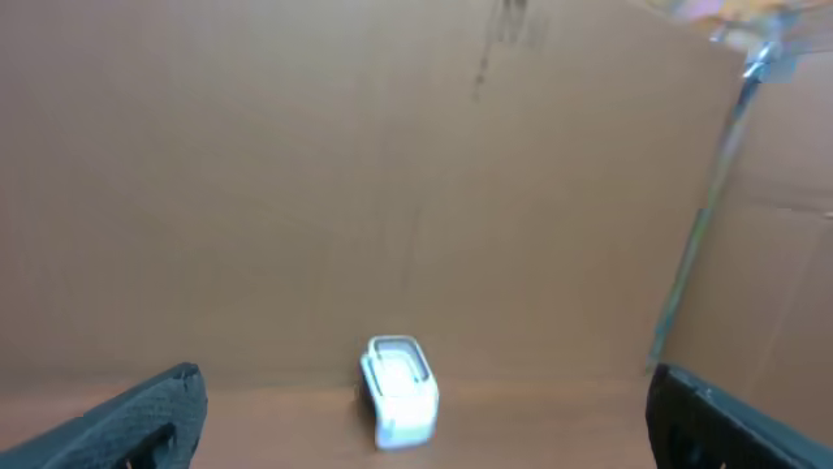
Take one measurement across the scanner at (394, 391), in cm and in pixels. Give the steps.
Real size ≈ 10.5 cm
Edge pixels: (369, 397), (437, 382)
Size in the image = √((437 − 369)² + (397 − 382)²) = 70 px
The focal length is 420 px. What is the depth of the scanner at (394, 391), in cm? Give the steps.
Distance from the camera = focal length × real size ÷ size in the image = 420 × 10.5 ÷ 70 = 63.0 cm
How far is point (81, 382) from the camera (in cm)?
57.1
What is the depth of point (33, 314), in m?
0.537
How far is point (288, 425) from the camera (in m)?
0.574
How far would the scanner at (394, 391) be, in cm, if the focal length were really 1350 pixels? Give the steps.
Distance from the camera = focal length × real size ÷ size in the image = 1350 × 10.5 ÷ 70 = 202.5 cm
